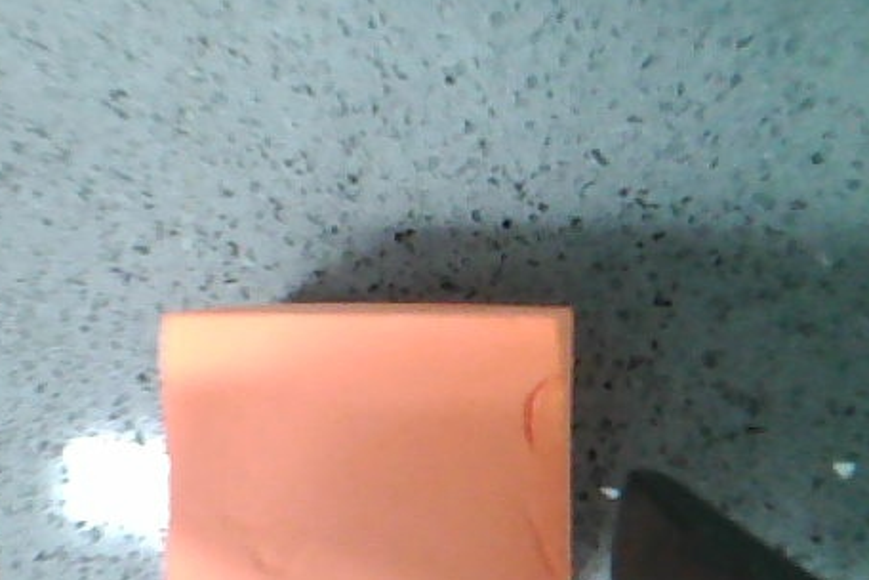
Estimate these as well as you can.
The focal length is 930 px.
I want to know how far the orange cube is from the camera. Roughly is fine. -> approximately 120 mm
